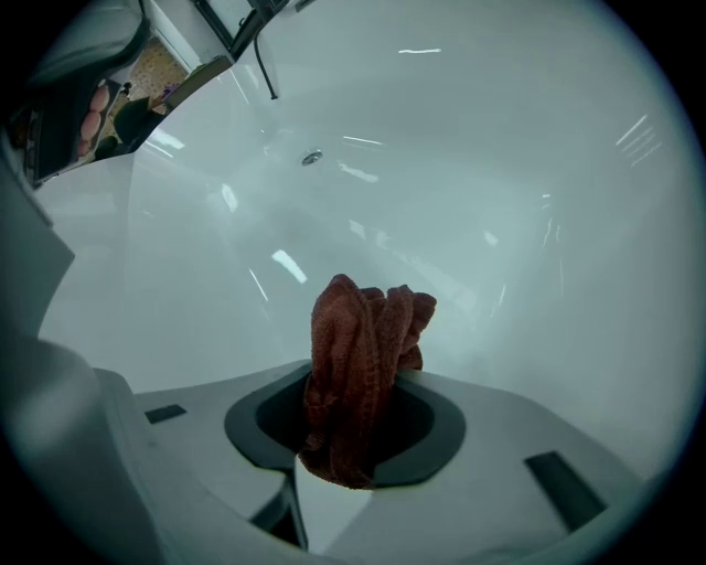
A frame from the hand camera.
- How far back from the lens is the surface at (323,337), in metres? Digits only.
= 0.080
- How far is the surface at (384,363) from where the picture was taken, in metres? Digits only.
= 0.074
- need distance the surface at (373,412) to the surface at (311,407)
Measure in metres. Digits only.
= 0.030
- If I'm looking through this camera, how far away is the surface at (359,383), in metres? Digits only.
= 0.071
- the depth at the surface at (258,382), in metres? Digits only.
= 0.066
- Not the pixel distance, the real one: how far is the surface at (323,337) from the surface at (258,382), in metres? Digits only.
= 0.039
